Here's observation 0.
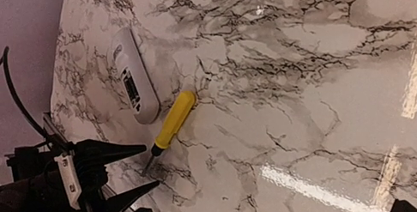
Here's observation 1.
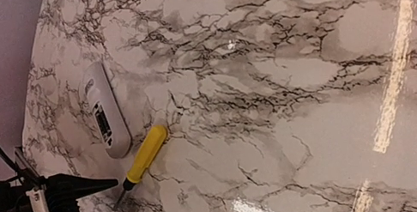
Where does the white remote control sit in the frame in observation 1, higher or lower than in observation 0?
lower
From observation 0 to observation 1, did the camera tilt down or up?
up
